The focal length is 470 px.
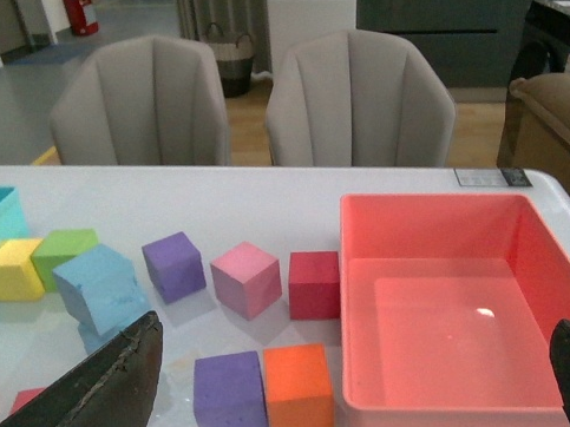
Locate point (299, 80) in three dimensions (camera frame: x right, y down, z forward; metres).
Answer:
(0.036, -0.320, 1.146)

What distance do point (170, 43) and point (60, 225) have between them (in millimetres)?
605

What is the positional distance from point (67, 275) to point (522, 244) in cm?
53.4

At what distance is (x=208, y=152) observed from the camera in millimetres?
1198

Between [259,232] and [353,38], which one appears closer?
[259,232]

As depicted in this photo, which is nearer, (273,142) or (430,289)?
(430,289)

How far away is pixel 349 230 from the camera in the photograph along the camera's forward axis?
630 millimetres

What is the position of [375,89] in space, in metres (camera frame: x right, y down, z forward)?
(0.226, -0.308, 1.159)

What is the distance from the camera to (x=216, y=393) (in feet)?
1.373

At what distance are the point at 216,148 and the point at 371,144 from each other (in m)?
0.392

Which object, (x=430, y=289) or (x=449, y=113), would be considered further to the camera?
(x=449, y=113)

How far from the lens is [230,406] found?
0.410m

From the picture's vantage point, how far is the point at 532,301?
21.60 inches

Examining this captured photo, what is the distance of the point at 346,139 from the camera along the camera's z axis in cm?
120.2

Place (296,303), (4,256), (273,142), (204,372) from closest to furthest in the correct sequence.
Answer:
(204,372), (296,303), (4,256), (273,142)

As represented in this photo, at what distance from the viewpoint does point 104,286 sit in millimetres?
483

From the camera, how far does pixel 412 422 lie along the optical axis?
0.355 m

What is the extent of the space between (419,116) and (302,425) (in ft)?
2.911

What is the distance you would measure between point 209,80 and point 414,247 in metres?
0.731

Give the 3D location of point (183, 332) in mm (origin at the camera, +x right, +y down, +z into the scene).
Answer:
(-122, 144, 574)

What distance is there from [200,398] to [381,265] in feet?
1.063

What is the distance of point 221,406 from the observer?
1.341 feet

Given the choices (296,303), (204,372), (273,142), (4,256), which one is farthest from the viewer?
(273,142)
